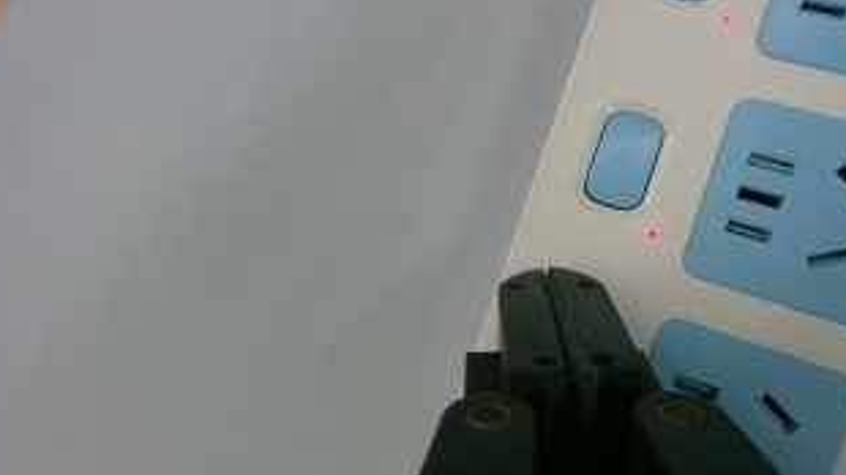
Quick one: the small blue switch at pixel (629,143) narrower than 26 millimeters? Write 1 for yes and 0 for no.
1

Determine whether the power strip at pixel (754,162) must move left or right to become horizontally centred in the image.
Left.

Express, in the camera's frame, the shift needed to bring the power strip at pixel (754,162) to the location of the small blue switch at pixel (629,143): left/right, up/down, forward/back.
Left: 22 millimeters, up: 4 millimeters and forward: 4 millimeters.

